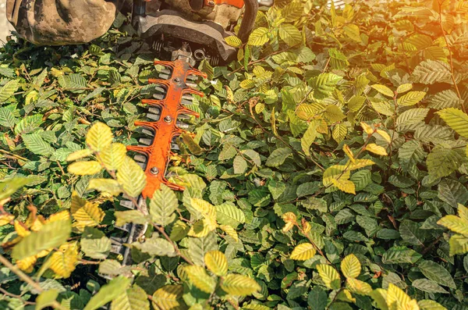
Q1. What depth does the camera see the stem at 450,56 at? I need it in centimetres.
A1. roughly 77.1 cm

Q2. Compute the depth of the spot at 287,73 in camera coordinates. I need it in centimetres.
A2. roughly 96.6 cm

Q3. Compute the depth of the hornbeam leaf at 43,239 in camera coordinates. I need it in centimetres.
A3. roughly 42.7 cm

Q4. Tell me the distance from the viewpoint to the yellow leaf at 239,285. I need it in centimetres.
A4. roughly 48.3 cm

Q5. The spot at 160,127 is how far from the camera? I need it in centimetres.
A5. roughly 79.5 cm

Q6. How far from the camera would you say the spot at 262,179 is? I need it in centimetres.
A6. roughly 78.8 cm

